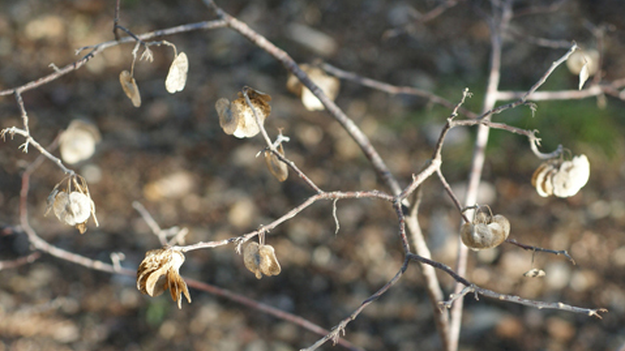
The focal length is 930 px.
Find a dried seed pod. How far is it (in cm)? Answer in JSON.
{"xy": [162, 269], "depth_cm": 27.9}
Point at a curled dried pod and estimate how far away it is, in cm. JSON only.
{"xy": [72, 202], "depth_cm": 29.3}
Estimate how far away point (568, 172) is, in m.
0.32
